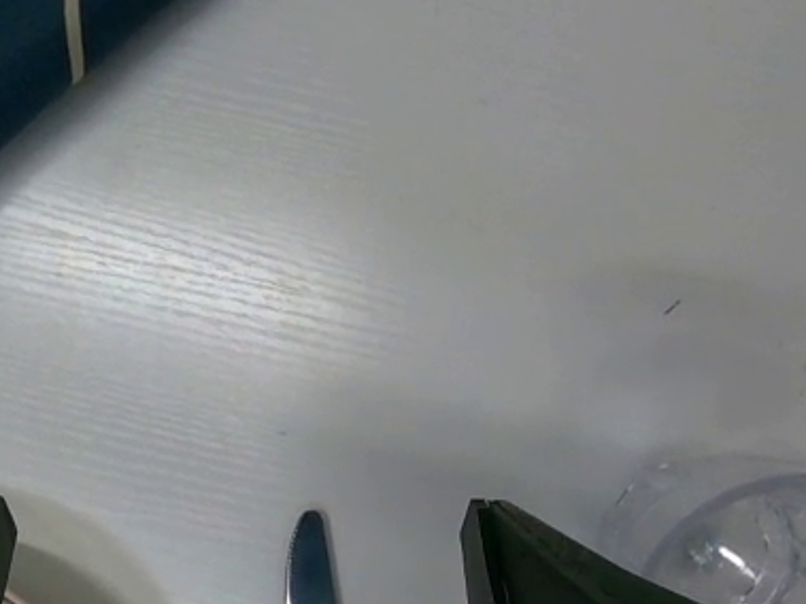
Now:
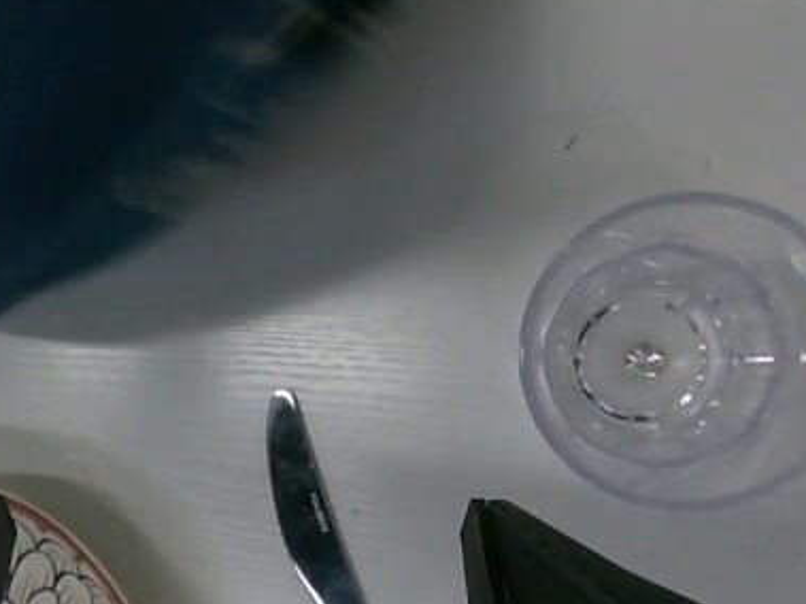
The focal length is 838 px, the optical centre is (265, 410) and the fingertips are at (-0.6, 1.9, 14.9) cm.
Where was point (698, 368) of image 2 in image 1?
[757, 572]
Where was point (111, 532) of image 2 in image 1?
out of view
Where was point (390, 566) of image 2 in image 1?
out of view
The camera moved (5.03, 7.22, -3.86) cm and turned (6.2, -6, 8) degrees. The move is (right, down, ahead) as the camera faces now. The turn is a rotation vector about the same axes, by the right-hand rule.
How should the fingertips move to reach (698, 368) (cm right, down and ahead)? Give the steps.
Same point in image 1: (757, 572)
Lens distortion: small
Corrected for the turn = (757, 572) rotated by (-6.2, 6, -8) degrees = (924, 600)
Shift in y = 600 - 368 = 232 px
Pixels from centre = 600 - 410 = 190 px
Depth = (focal length · move down - pixels from centre · move ahead) / shift = (838 · 7.22 - 190 · (-3.86)) / 232 = (6050.36 - (-733.4)) / 232 = 6783.76 / 232 = 29.2 cm
Right of the camera = (x - centre x) · depth / focal length = (698 - 265) · 29.2 / 838 = 15.1 cm
Down from the camera = (y - centre y) · depth / focal length = (368 - 410) · 29.2 / 838 = -1.5 cm
Offset = (right, down, depth) - fingertips = (15.1, -1.5, 29.2) - (-0.6, 1.9, 14.9) = (15.7, -3.4, 14.3) cm
Between the fingers? no
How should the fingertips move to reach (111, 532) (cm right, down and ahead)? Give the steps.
Same point in image 1: out of view, so can't triangulate
Depth ≈ 36.5 cm
Right of the camera = (x - centre x) · depth / focal length = (111 - 265) · 36.5 / 838 = -6.7 cm
Down from the camera = (y - centre y) · depth / focal length = (532 - 410) · 36.5 / 838 = 5.3 cm
Offset = (right, down, depth) - fingertips = (-6.7, 5.3, 36.5) - (-0.6, 1.9, 14.9) = (-6.1, 3.4, 21.6) cm
Between the fingers? no
